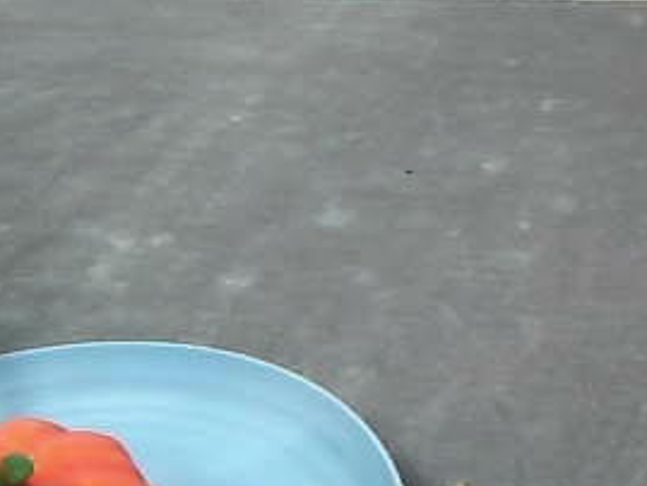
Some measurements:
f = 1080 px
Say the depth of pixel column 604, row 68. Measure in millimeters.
622 millimetres.
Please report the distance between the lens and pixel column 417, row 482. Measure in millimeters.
324 millimetres.
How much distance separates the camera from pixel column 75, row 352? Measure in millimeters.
362 millimetres.
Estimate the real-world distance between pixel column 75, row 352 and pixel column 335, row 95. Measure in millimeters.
296 millimetres.
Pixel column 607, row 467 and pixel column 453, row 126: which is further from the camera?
Pixel column 453, row 126.
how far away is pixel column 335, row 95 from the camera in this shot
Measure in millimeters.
618 millimetres.
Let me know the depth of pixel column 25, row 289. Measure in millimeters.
452 millimetres.
